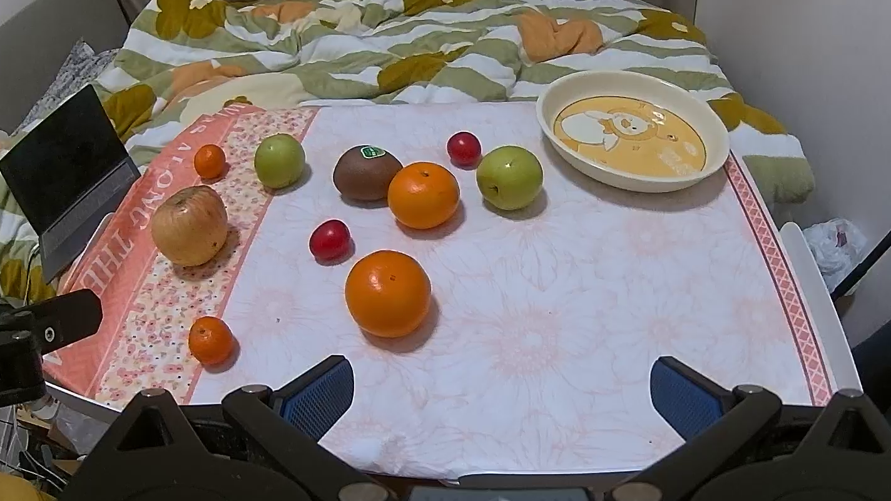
In this image, the depth of the large orange at (x=389, y=289) is roughly 291 mm.
The estimated width of the large orange at (x=389, y=289) is 57 mm.
The camera sees the bowl at (x=632, y=131) at a depth of 469 mm.
